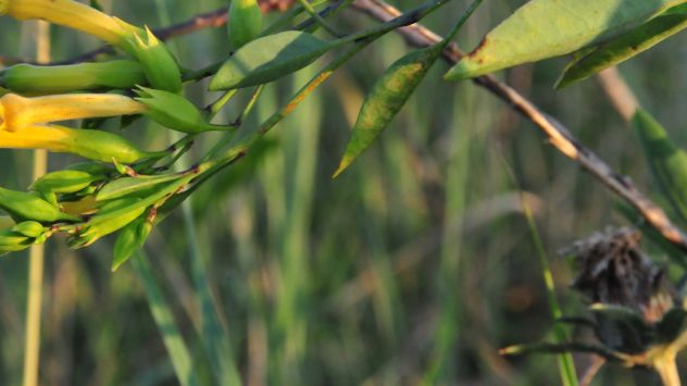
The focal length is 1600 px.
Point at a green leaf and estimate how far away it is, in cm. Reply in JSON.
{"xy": [561, 25], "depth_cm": 21.5}
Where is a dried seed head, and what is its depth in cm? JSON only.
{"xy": [621, 273], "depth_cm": 29.7}
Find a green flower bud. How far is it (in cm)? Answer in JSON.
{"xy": [72, 77], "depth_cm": 23.8}
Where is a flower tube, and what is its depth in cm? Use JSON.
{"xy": [29, 138], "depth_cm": 24.5}
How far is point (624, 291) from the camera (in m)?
0.29
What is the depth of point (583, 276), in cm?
30.3
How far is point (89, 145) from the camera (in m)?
0.24
